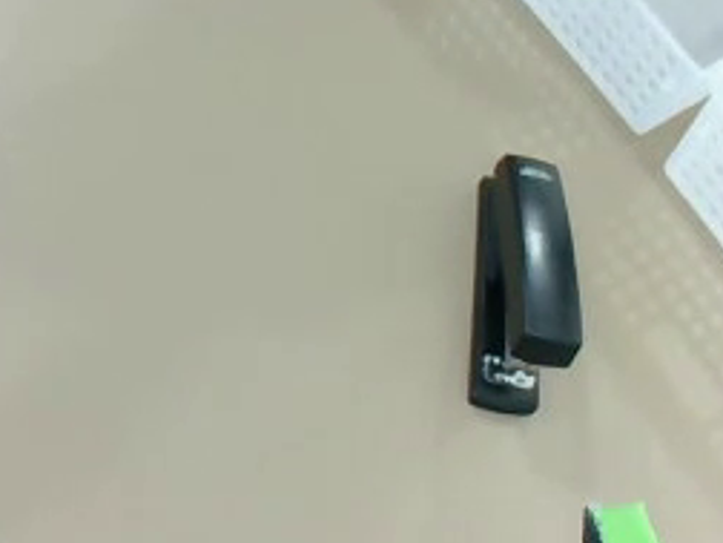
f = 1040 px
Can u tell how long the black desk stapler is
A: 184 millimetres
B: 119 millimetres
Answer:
B
